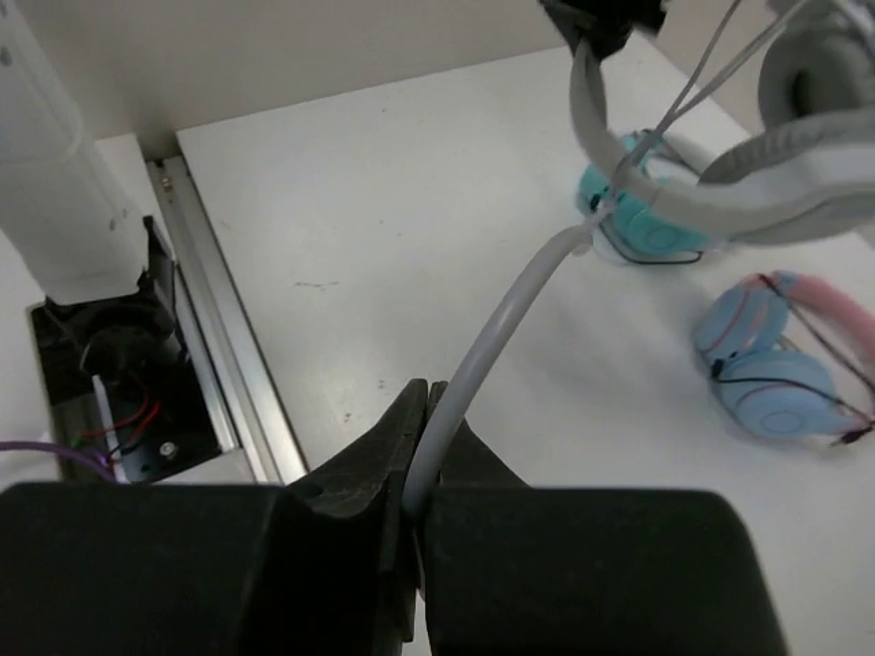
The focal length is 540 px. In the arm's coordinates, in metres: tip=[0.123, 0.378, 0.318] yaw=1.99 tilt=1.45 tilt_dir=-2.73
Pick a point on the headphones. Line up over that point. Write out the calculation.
Headphones: at (775, 390)
Going straight down, the gripper lands at: (406, 569)
Error right in the picture ≈ 0.299 m
Error up in the picture ≈ 0.133 m
Picture right, in the arm's axes = (cos(yaw), sin(yaw)) = (cos(1.99), sin(1.99)) = (-0.407, 0.913)
Picture up, in the arm's axes = (-sin(yaw), cos(yaw)) = (-0.913, -0.407)
Move = error right × picture right + error up × picture up = 0.299 × (-0.407, 0.913) + 0.133 × (-0.913, -0.407) = (-0.243, 0.219) m
Goal = tip + move = (0.123, 0.378) + (-0.243, 0.219) = (-0.120, 0.597) m
Length of the move = √((-0.243)² + 0.219²) = 0.327 m
Lined up before moving (within 0.02 m)? 0.327 ≥ 0.02, so no
